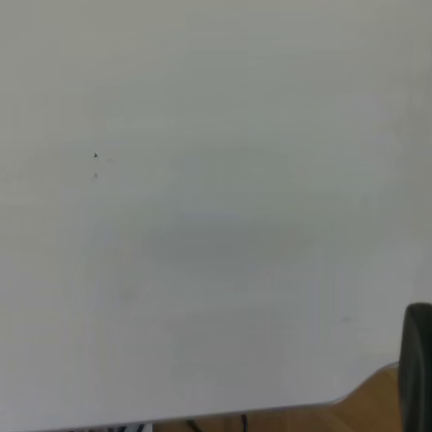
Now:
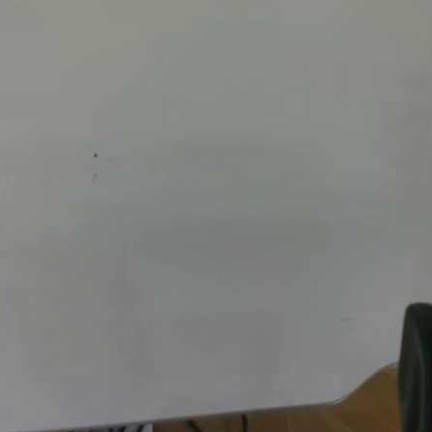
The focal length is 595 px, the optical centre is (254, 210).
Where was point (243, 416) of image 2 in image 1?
[243, 416]
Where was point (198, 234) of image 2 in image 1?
[198, 234]
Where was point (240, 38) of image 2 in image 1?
[240, 39]
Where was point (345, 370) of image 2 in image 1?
[345, 370]
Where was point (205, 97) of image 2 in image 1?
[205, 97]
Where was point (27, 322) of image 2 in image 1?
[27, 322]
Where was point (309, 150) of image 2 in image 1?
[309, 151]
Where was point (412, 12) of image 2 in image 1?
[411, 12]
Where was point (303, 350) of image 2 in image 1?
[303, 350]
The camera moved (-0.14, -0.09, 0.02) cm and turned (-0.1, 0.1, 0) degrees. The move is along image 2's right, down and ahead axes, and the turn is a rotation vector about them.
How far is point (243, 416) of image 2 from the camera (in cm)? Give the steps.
Same point in image 1: (243, 416)
Lens distortion: small
Corrected for the turn = (243, 416) rotated by (0.1, -0.1, 0) degrees = (242, 415)
Parallax in x = 242 − 243 = -1 px, too small to triangulate
Depth ≈ 45.8 cm
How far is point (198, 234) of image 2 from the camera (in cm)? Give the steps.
Same point in image 1: (198, 234)
Lens distortion: small
Corrected for the turn = (198, 234) rotated by (0.1, -0.1, 0) degrees = (197, 233)
Parallax in x = 197 − 198 = -1 px, too small to triangulate
Depth ≈ 50.7 cm
